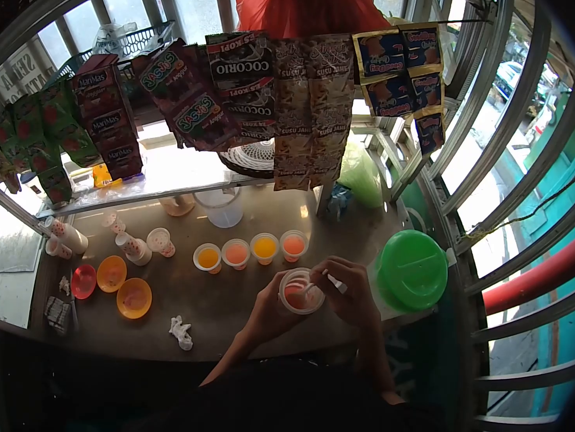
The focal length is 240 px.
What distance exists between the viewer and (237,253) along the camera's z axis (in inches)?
22.96

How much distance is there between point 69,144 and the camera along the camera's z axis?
27.4cm

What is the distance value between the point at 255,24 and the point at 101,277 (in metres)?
0.780

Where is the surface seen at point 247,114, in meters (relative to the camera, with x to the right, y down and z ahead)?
(-0.052, -0.142, 0.310)

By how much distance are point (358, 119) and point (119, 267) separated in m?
0.923

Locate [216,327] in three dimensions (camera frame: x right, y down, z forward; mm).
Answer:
(-175, 289, 550)

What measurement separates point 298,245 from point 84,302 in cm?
69.5

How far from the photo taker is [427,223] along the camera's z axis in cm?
74.3

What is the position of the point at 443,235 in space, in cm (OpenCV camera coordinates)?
(50.4, 5.6, 64.5)

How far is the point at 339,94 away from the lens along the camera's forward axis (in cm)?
33.2

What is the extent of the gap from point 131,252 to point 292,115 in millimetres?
543

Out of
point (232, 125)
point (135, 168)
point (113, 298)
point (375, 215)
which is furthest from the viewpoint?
point (375, 215)

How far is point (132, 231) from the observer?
68.6 centimetres

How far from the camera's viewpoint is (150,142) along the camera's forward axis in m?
0.631

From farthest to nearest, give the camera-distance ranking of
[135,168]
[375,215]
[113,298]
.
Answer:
[375,215] > [113,298] > [135,168]

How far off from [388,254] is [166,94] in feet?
1.421

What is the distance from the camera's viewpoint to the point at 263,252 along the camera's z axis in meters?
0.596

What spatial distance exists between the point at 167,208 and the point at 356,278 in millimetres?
620

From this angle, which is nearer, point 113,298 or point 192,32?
point 192,32

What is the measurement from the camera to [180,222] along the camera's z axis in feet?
2.290

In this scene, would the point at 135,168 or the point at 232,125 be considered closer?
the point at 232,125

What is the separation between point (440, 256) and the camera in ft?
1.326

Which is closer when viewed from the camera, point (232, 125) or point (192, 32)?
point (232, 125)
